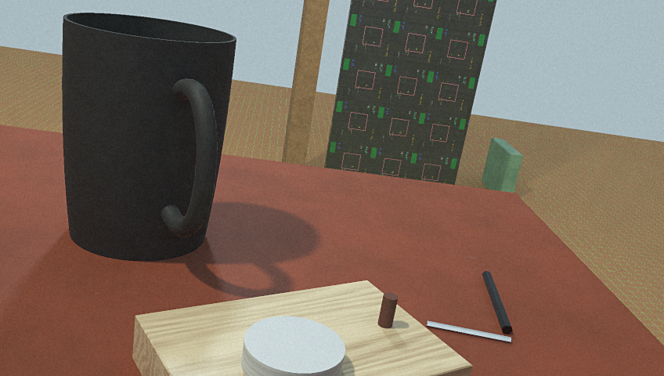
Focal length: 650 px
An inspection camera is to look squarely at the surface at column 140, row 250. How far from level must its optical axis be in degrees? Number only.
6
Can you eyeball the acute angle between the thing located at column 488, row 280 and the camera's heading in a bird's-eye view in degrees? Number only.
1
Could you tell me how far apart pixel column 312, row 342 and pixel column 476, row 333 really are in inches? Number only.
5
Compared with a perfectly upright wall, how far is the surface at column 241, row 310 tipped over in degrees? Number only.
90
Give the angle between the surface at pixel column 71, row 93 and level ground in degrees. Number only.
88
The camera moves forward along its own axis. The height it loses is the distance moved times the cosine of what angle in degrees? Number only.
72
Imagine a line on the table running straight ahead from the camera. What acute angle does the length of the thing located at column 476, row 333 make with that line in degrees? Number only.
86
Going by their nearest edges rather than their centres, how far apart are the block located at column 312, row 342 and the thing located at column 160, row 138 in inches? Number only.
2
